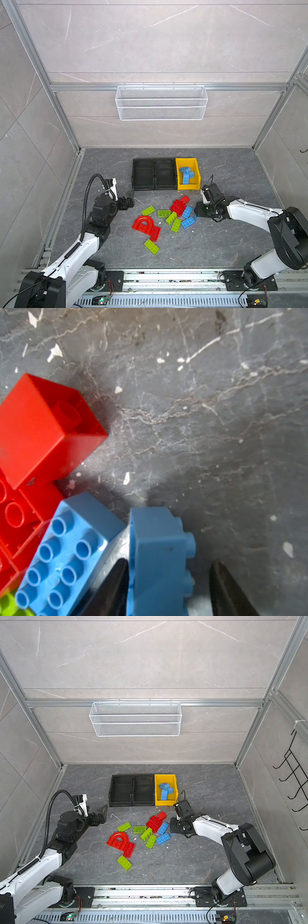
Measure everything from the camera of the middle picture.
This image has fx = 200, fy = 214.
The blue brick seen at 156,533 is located 2.7 cm from the end effector's fingertips.
